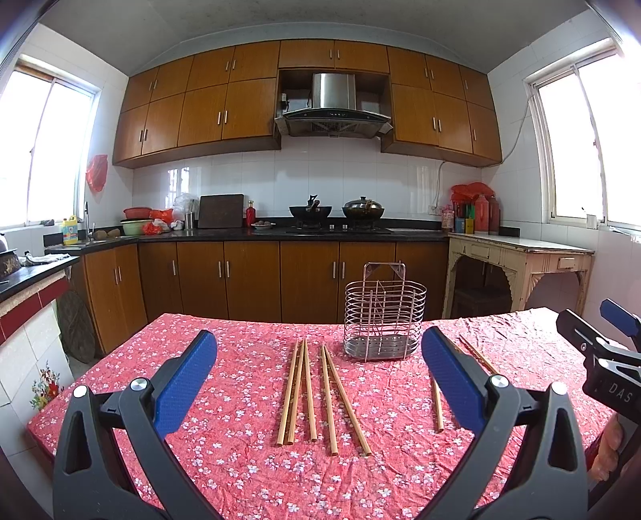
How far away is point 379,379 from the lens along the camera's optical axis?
0.362 meters

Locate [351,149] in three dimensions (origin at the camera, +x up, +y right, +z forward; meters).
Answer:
(0.972, 0.278, 2.011)

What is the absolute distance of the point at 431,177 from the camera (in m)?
2.061

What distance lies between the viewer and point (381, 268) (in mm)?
1605

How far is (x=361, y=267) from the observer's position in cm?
159.8

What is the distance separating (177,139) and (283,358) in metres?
1.968

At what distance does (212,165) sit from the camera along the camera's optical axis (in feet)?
6.557

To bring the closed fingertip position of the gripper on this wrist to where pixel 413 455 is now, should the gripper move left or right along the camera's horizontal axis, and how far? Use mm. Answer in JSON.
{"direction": "right", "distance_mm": 106}

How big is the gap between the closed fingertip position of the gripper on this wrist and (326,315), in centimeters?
156.1

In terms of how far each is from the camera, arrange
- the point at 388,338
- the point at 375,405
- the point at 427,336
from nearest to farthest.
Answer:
the point at 427,336 < the point at 375,405 < the point at 388,338

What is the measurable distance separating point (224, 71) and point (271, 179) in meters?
1.089

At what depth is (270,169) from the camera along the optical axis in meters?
2.022

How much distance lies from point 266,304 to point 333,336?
3.863ft

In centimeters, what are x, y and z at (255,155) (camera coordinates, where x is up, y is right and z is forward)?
(92.1, -57.0, 199.9)

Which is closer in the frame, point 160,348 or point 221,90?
point 160,348

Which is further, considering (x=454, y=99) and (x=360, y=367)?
(x=454, y=99)

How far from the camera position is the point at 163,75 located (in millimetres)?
1446

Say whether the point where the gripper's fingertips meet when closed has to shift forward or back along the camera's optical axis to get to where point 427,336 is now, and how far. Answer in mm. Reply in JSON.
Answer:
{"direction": "back", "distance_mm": 23}

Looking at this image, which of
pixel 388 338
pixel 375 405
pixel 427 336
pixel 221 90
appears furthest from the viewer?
pixel 221 90

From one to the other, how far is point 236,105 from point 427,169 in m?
1.750

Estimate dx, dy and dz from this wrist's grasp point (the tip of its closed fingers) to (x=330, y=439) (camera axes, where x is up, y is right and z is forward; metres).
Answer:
(-0.176, 0.013, 0.104)

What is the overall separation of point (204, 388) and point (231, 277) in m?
1.334

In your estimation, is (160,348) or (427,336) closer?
(427,336)

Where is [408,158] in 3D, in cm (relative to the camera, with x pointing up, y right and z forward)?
(93.0, 81.5, 203.1)

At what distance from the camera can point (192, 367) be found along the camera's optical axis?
8.7 centimetres

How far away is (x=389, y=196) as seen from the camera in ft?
6.835

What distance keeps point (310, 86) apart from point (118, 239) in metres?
2.047
